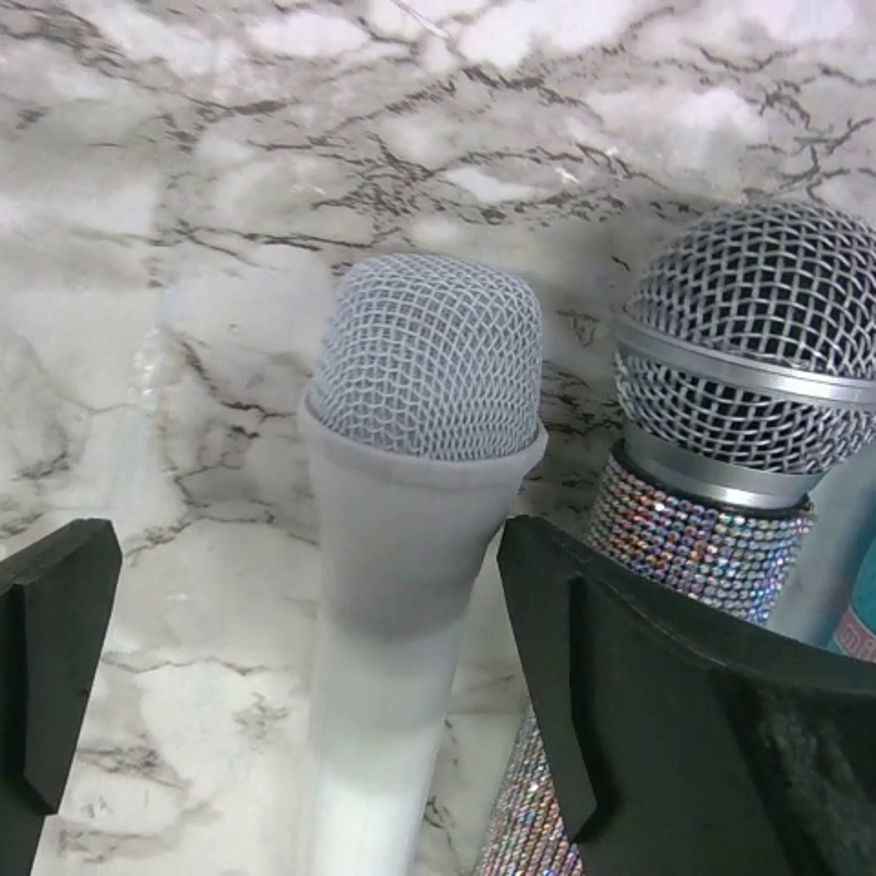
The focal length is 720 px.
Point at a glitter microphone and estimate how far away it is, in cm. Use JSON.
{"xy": [767, 327], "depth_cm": 11.3}
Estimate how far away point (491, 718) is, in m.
0.202
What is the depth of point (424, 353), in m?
0.121
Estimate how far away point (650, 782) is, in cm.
8.1
